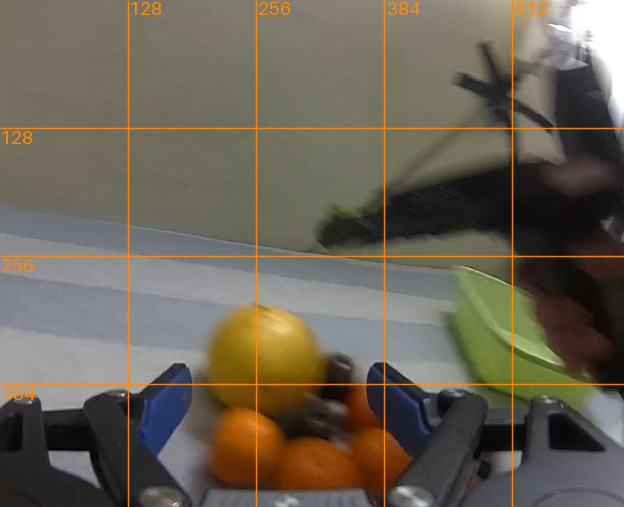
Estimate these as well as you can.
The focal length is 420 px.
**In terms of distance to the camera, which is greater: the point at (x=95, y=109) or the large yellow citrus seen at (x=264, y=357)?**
point at (x=95, y=109)

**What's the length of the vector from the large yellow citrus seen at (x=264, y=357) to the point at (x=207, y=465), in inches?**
2.5

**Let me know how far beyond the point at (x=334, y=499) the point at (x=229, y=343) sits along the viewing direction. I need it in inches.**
5.8

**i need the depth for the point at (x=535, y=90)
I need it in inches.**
19.7

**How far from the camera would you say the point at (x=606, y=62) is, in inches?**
20.9

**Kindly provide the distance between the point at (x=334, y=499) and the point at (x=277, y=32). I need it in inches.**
14.9

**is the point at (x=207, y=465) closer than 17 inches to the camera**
yes

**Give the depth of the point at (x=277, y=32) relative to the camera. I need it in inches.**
13.8

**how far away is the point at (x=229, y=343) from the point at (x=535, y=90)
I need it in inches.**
21.1

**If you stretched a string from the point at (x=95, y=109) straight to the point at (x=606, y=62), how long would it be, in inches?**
29.4

